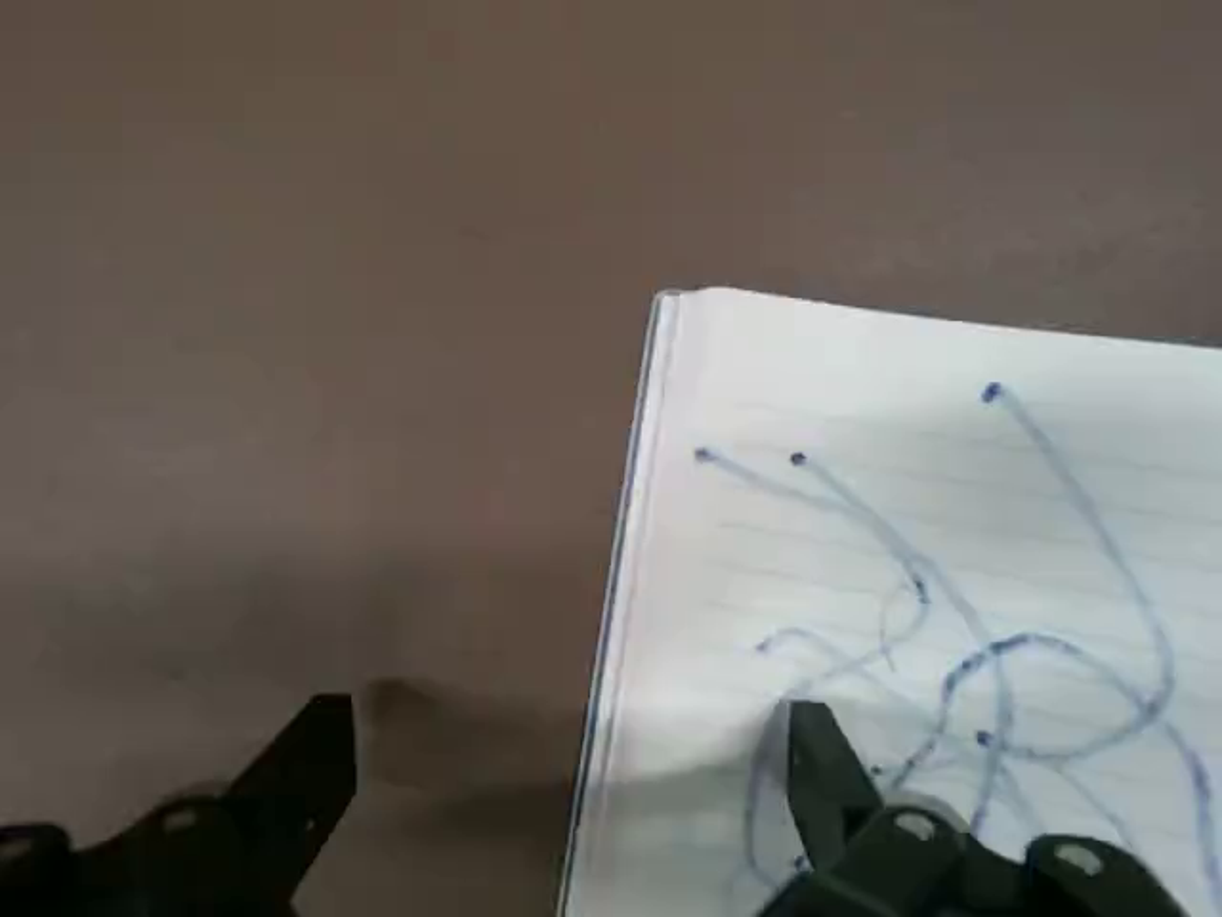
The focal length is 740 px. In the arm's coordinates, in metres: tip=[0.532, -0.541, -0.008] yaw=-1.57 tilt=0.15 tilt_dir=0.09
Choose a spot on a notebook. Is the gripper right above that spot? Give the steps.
Notebook: at (944, 530)
Going straight down, the gripper lands at: (575, 709)
Error right in the image ≈ 0.072 m
Error up in the image ≈ 0.039 m
Image right, in the arm's axes = (cos(yaw), sin(yaw)) = (cos(-1.57), sin(-1.57)) = (0.001, -1.000)
Image up, in the arm's axes = (-sin(yaw), cos(yaw)) = (1.000, 0.001)
Move = error right × image right + error up × image up = 0.072 × (0.001, -1.000) + 0.039 × (1.000, 0.001) = (0.039, -0.072) m
Target = tip + move = (0.532, -0.541) + (0.039, -0.072) = (0.571, -0.613) m
Length of the move = √(0.039² + (-0.072)²) = 0.082 m
Lined up (within 0.02 m)? 0.082 ≥ 0.02, so no
